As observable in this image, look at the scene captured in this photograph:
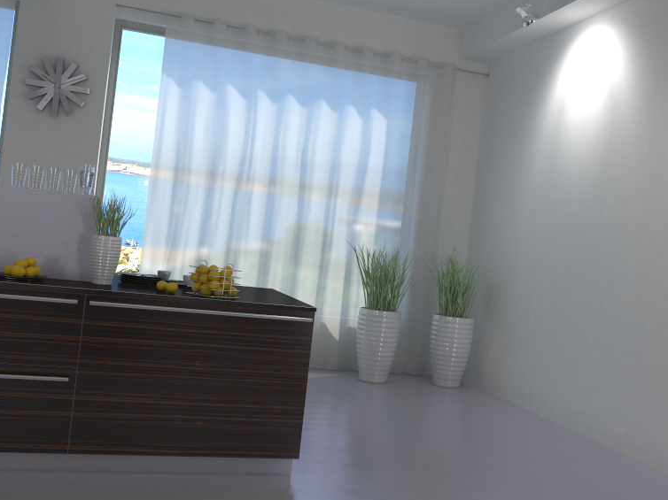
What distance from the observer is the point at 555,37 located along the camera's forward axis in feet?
21.6

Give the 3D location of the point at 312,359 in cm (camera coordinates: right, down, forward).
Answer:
(-20, 104, 748)

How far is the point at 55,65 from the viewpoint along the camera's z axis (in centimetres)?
678

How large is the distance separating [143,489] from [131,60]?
4679mm

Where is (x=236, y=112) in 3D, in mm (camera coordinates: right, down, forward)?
(-886, -1259, 7244)

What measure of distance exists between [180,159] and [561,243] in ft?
11.2

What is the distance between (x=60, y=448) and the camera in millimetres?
3689

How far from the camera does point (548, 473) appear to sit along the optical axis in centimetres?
448

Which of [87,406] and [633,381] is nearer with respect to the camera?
[87,406]

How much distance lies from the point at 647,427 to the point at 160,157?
4.61 metres

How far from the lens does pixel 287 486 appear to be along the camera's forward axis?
12.5 feet

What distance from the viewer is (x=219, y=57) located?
7.16m

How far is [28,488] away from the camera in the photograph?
3452mm

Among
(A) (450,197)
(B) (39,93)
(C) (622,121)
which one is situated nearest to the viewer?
(C) (622,121)

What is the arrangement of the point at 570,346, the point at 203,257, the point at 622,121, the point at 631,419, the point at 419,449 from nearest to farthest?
the point at 419,449 < the point at 631,419 < the point at 622,121 < the point at 570,346 < the point at 203,257

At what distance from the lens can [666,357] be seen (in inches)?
190

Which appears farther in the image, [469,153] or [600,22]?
[469,153]

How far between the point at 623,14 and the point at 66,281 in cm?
428

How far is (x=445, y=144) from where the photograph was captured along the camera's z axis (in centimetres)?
774

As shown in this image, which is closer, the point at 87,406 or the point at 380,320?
the point at 87,406

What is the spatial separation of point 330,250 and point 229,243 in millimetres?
965

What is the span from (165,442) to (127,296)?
720 millimetres

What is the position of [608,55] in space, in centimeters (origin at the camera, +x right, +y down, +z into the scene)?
(207, -147, 580)
